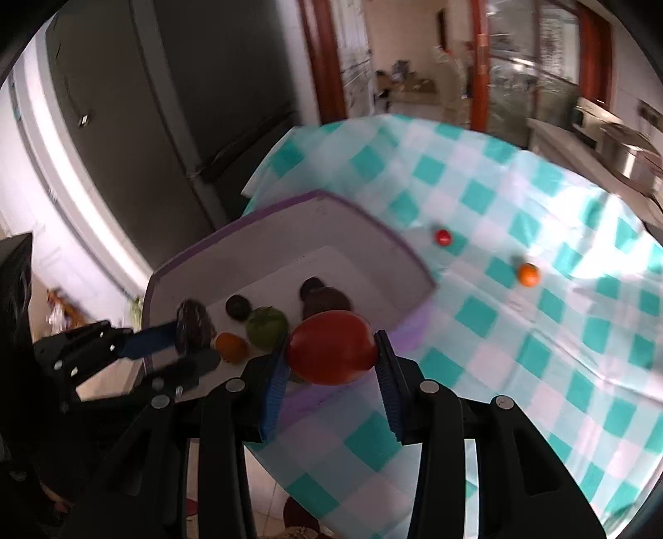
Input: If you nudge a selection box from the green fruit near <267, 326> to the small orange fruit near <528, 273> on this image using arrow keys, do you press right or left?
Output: right
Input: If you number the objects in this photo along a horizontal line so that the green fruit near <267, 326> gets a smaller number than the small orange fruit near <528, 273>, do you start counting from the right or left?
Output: left
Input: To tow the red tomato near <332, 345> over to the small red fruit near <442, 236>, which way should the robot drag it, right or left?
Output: right
